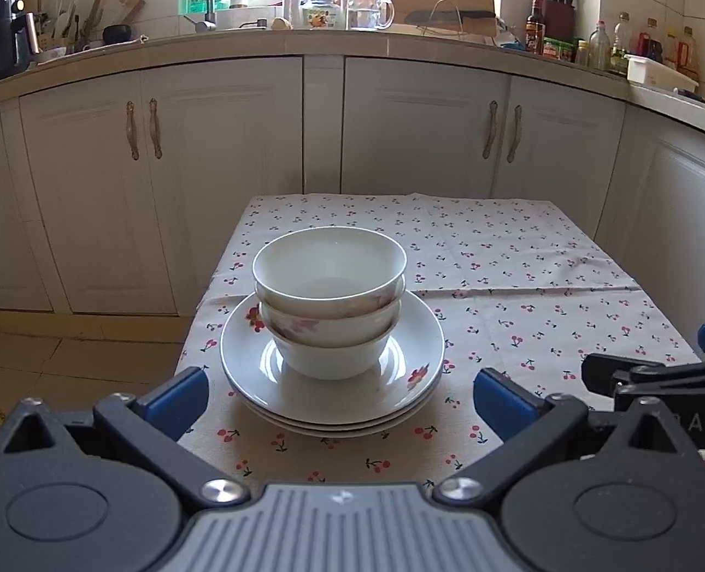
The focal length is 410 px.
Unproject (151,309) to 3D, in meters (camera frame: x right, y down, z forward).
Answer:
(-0.575, 0.070, 1.071)

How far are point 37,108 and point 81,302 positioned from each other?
0.588 m

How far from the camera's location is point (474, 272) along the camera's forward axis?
496 mm

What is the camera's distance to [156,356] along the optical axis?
109.1cm

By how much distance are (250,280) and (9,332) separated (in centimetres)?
127.3

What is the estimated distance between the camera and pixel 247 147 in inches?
33.43

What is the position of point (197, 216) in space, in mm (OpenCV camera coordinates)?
(-376, -168, 929)

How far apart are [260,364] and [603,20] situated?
1.366 m

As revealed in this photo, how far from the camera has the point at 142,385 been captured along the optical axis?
99.6cm

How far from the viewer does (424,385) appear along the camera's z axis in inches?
10.95

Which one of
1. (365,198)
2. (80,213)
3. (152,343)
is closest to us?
(365,198)

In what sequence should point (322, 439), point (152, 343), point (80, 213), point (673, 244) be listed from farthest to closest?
point (152, 343) → point (80, 213) → point (673, 244) → point (322, 439)

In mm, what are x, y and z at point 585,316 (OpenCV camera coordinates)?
(271, 37, 420)

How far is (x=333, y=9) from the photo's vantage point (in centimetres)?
99.3

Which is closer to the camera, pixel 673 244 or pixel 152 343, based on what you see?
pixel 673 244

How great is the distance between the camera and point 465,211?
64.7cm

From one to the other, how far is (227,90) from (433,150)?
1.575ft

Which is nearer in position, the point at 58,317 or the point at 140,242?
the point at 140,242

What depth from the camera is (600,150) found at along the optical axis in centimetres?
90.1

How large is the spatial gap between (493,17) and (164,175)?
1.090m

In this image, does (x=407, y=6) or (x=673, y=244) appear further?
(x=407, y=6)

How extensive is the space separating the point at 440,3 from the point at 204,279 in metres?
1.084

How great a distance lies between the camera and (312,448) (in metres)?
0.282
